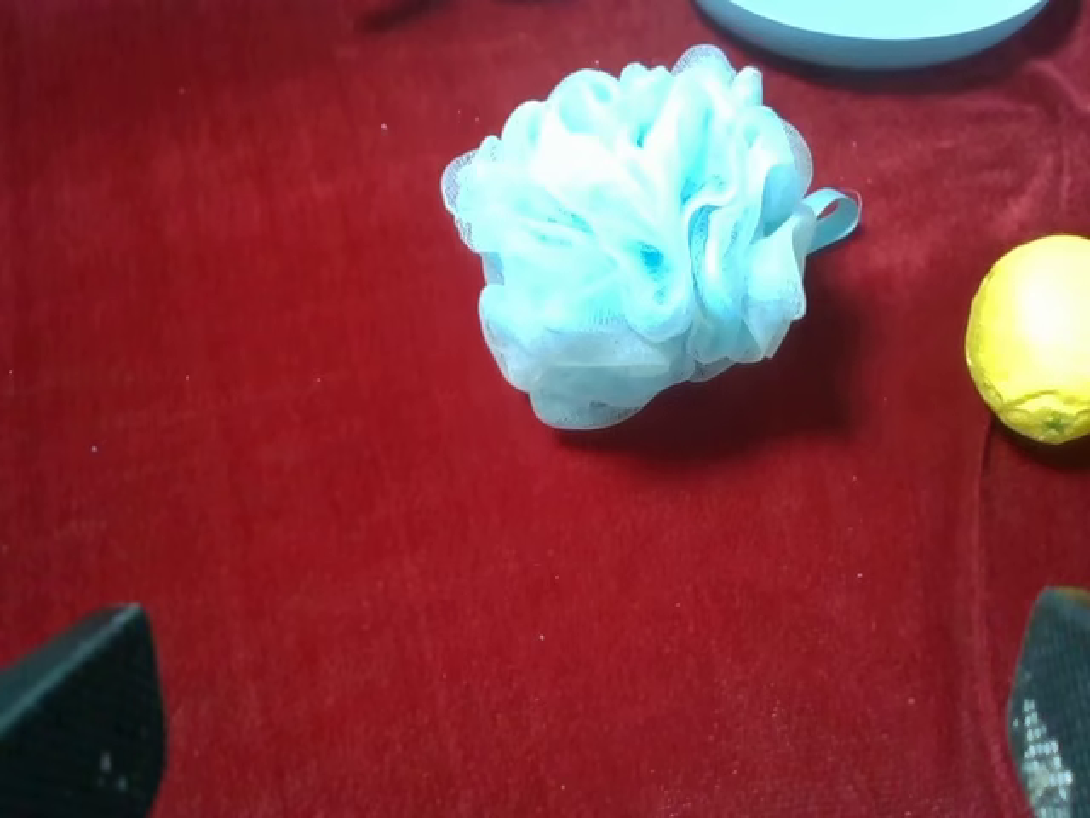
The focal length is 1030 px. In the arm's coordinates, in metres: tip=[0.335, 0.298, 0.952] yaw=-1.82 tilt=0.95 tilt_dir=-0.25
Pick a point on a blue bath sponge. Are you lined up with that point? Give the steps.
Blue bath sponge: at (641, 230)
Where the gripper would land if it went straight down: below the picture
Offset right in the picture ≈ 0.026 m
Offset up in the picture ≈ 0.186 m
Picture right, in the arm's axes = (cos(yaw), sin(yaw)) = (cos(-1.82), sin(-1.82)) = (-0.247, -0.969)
Picture up, in the arm's axes = (-sin(yaw), cos(yaw)) = (0.969, -0.247)
Move = offset right × picture right + offset up × picture up = 0.026 × (-0.247, -0.969) + 0.186 × (0.969, -0.247) = (0.174, -0.071) m
New position = tip + move = (0.335, 0.298) + (0.174, -0.071) = (0.509, 0.227) m
Length of the move = √(0.174² + (-0.071)²) = 0.188 m
Lined up (within 0.02 m)? 0.188 ≥ 0.02, so no
